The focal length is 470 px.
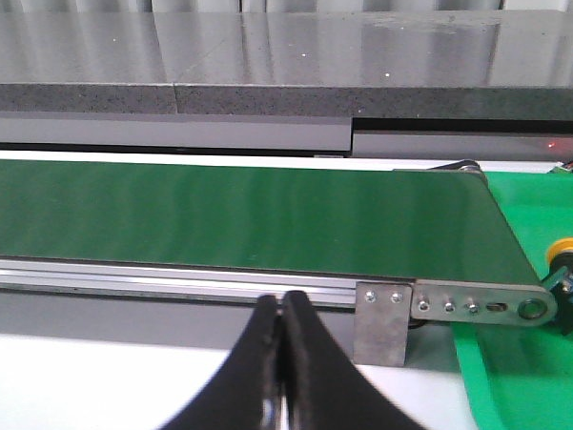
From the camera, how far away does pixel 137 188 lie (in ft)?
1.297

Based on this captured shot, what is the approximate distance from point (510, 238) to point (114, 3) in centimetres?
111.5

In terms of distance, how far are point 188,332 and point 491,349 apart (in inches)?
8.43

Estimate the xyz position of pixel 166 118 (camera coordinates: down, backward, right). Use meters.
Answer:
(-0.124, -0.598, -0.154)

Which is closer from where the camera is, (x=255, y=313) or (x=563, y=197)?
(x=255, y=313)

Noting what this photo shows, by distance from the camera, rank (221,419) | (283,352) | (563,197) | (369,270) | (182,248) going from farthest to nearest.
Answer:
(563,197)
(182,248)
(369,270)
(283,352)
(221,419)

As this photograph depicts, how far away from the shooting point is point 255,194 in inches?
15.09

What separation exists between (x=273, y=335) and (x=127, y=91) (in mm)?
546

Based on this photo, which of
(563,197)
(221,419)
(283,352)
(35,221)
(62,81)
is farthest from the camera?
(62,81)

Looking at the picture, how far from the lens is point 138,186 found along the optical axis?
399 millimetres

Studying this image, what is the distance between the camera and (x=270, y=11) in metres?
1.096

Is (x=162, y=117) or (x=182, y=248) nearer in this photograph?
(x=182, y=248)

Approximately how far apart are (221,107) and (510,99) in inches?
13.17

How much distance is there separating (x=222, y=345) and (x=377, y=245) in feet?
0.431

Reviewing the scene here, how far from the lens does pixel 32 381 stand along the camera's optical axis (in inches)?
12.40

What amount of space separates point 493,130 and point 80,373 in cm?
51.5

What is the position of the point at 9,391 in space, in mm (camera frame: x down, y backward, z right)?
(115, -308, -181)

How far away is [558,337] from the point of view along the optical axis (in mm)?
339

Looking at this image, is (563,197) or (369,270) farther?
(563,197)

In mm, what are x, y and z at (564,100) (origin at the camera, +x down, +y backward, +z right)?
(-127, -528, 309)

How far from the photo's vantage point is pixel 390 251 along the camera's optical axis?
0.314m

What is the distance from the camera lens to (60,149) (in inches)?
24.95

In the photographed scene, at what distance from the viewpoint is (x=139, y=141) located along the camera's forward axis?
0.618m
